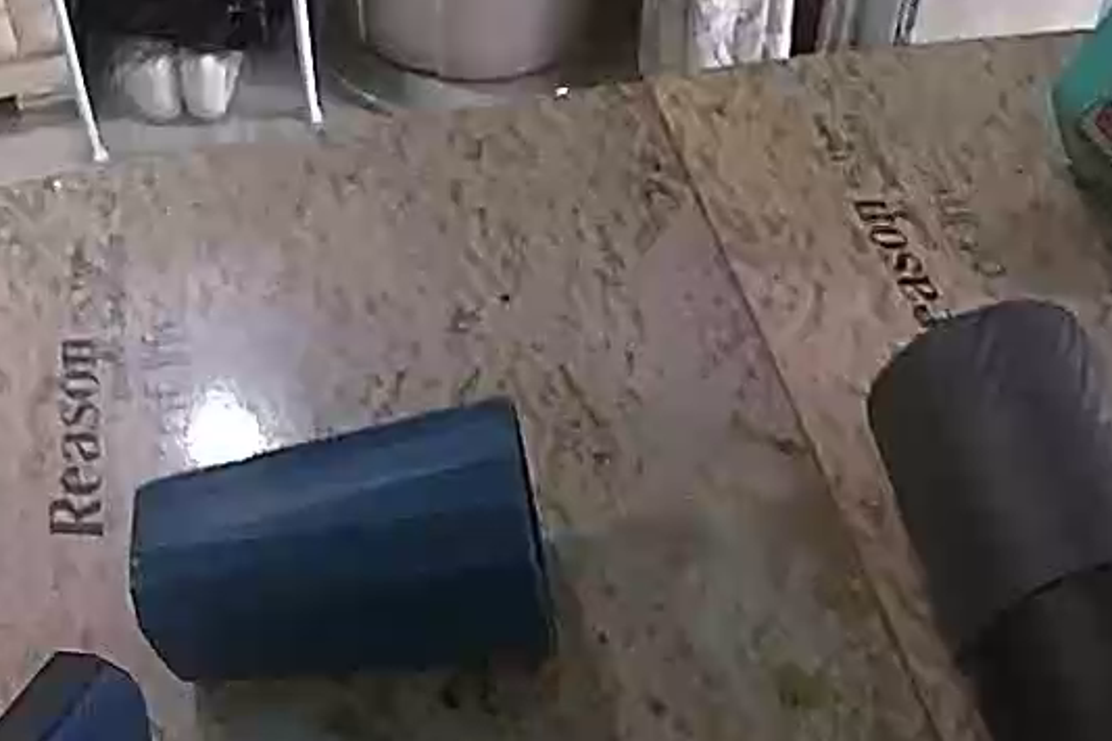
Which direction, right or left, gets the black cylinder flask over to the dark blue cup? left
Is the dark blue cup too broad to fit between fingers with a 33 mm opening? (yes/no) Yes.
